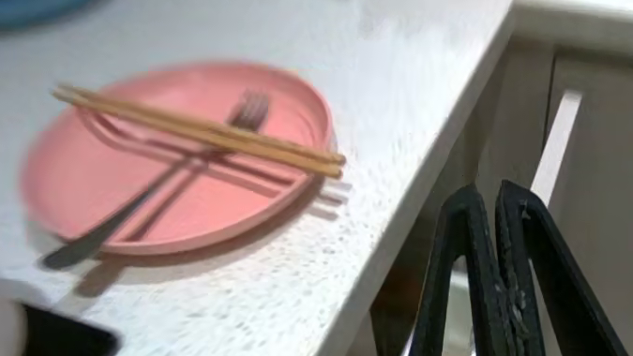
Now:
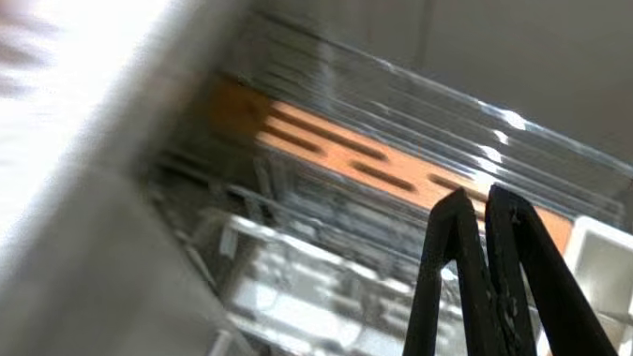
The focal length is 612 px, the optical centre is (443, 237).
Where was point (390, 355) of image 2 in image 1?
out of view
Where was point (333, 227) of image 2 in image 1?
out of view
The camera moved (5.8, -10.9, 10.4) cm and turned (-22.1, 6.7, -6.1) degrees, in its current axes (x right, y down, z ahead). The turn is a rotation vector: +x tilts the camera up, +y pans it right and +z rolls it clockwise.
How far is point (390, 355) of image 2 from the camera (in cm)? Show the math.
Same point in image 1: out of view, so can't triangulate
Depth ≈ 92.6 cm
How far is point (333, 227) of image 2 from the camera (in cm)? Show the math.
Same point in image 1: out of view, so can't triangulate
Depth ≈ 64.0 cm
